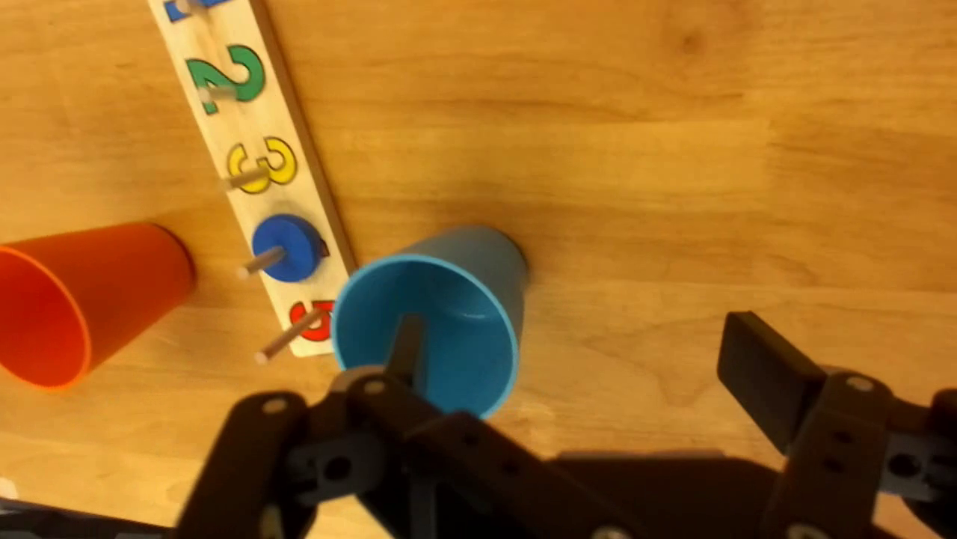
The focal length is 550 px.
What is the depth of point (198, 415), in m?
0.381
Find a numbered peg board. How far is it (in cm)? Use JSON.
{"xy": [239, 129], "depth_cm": 28.2}
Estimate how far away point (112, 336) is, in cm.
27.5
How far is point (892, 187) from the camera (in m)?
0.231
